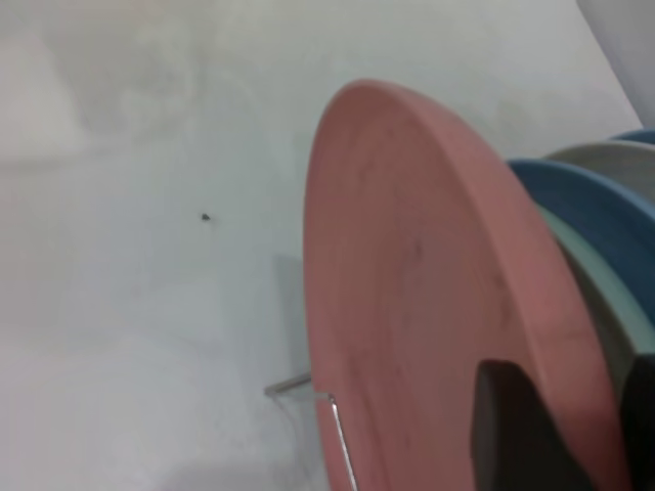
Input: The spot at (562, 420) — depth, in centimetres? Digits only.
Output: 10.7
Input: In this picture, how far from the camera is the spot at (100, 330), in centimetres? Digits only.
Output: 32.5
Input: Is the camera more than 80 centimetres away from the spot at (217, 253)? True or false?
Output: False
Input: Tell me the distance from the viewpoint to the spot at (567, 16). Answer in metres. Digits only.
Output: 0.480
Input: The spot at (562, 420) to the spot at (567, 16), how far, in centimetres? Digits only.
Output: 45.1
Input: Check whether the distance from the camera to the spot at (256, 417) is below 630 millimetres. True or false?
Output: True
